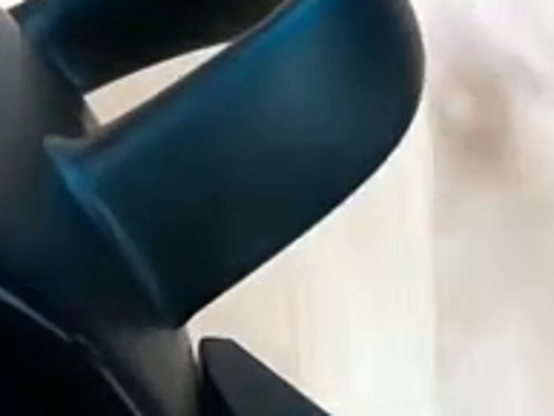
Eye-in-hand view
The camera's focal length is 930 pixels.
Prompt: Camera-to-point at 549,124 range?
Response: Approximately 32.7 centimeters

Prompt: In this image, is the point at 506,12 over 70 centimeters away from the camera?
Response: No

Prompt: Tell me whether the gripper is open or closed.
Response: Can't tell from this view

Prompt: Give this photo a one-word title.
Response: Closeup

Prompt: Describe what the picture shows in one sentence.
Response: A dark, curved, loop-like shape with a bluish sheen is seen very close up against a pale, blurry background.

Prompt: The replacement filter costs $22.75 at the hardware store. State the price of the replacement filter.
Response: The replacement filter costs $22.75.

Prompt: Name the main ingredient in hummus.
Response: Chickpeas

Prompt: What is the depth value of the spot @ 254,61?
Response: Approximately 9.1 centimeters

